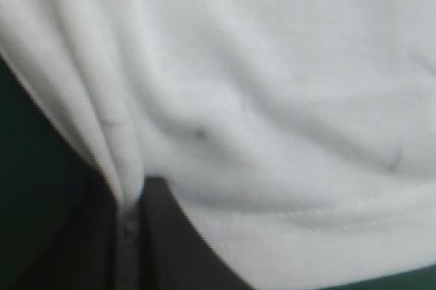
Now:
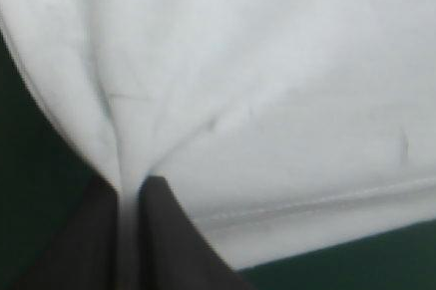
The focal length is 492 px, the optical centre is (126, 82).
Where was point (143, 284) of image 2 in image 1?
on the gripper
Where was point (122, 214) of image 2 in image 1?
on the gripper
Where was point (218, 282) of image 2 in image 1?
on the gripper
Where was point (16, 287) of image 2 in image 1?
on the gripper
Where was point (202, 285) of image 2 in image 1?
on the gripper
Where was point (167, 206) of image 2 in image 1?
on the gripper
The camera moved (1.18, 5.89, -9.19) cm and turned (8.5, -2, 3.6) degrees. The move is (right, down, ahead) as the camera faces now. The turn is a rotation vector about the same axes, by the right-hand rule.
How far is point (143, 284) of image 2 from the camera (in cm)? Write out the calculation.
Match in image 1: it moves with the camera, so can't triangulate
Depth ≈ 10.2 cm
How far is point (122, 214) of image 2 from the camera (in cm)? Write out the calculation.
Match in image 1: it moves with the camera, so can't triangulate
Depth ≈ 11.2 cm
